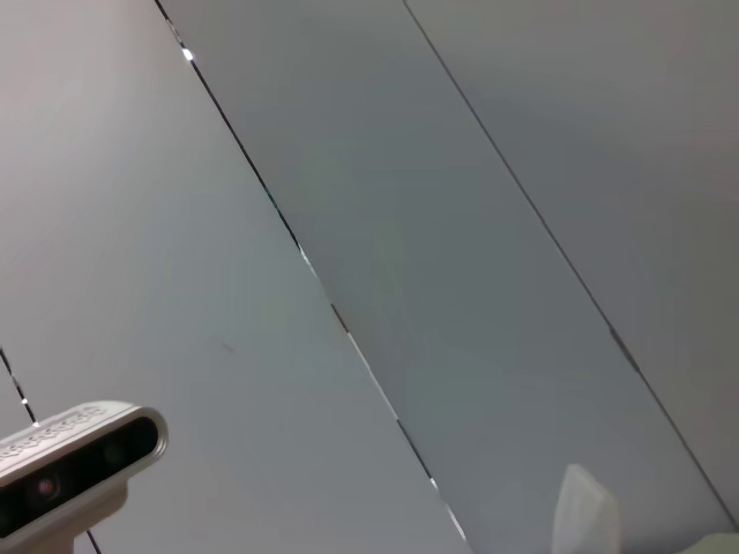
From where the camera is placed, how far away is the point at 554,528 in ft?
2.655

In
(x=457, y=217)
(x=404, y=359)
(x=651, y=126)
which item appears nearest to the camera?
(x=651, y=126)

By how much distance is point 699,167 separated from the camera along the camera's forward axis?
1.776 feet

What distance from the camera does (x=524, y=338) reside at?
741 mm

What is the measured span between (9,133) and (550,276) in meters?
0.693

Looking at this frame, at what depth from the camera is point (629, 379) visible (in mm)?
659

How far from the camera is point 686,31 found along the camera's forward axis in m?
0.515

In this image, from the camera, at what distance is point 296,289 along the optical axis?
0.978 m

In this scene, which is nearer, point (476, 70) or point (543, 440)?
point (476, 70)

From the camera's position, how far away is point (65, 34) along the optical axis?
96.9 centimetres

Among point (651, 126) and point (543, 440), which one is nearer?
point (651, 126)

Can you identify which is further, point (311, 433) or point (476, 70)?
point (311, 433)

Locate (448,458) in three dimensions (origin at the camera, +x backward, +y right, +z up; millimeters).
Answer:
(-917, 93, -236)

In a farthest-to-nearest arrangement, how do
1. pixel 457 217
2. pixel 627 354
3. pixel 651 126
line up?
pixel 457 217 → pixel 627 354 → pixel 651 126

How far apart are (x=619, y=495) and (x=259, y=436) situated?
0.432m

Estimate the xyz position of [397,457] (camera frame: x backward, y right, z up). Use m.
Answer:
(-0.953, 0.028, -0.244)

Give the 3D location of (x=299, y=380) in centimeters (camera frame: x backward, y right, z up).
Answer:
(-93.4, -10.4, -13.6)

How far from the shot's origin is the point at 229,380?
0.898 meters

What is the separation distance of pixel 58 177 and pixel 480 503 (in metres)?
0.682

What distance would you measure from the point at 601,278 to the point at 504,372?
0.607ft

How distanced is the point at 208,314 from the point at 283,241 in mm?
154

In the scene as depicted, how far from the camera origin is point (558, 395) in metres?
0.734

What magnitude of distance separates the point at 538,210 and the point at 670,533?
0.341 meters
